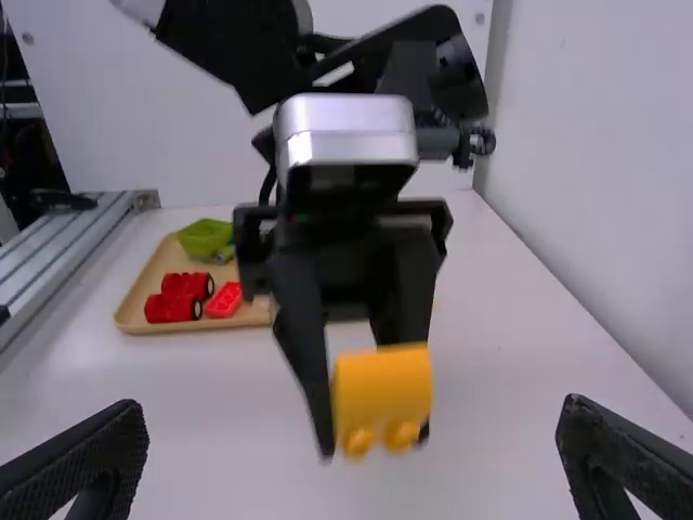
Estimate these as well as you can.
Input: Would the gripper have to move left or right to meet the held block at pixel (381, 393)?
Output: right
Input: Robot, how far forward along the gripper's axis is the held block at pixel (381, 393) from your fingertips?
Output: 1.5 inches
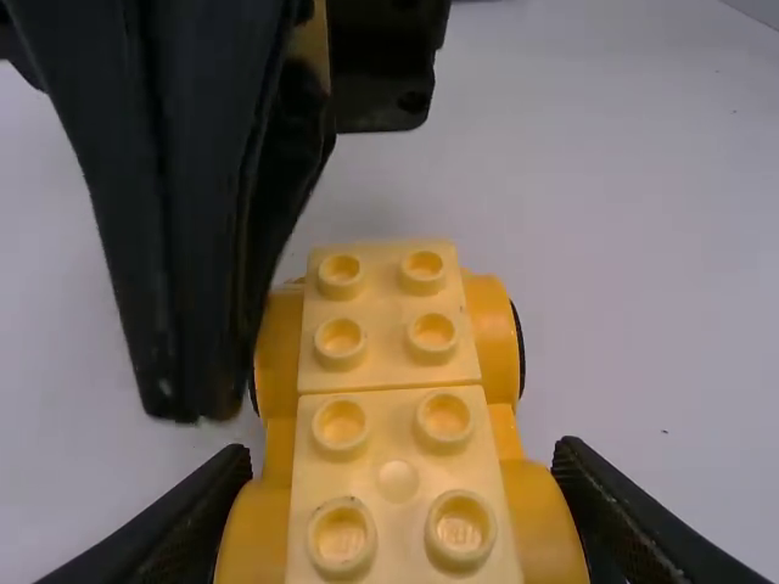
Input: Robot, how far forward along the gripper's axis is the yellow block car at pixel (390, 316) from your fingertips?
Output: 0.3 inches
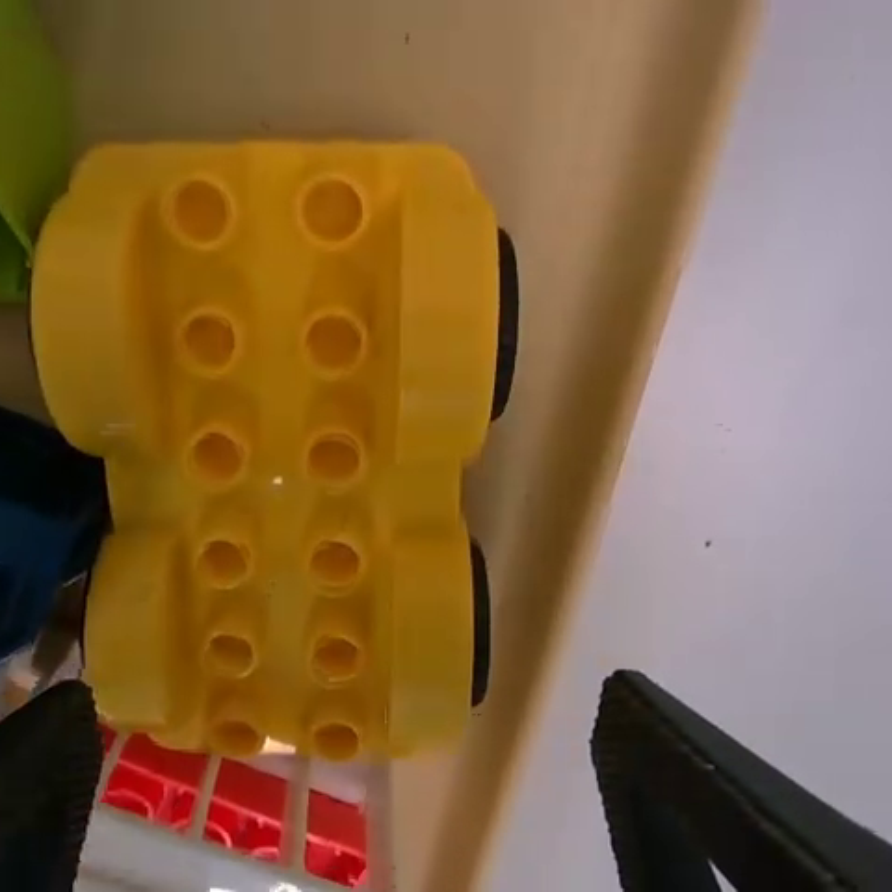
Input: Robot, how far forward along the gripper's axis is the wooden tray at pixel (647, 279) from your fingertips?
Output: 1.6 inches
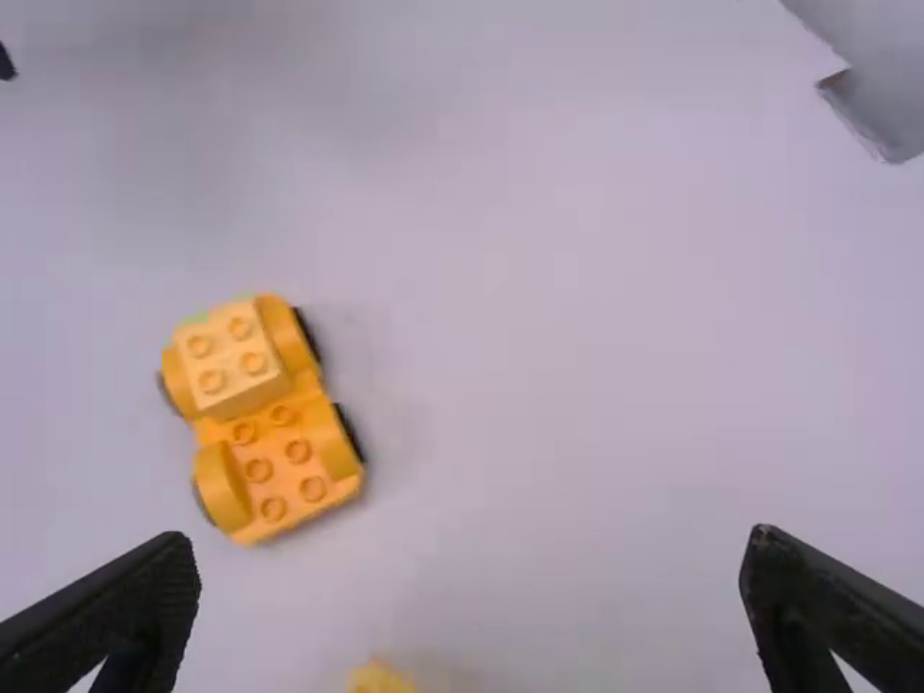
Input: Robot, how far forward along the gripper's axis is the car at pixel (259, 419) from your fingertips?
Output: 4.6 inches
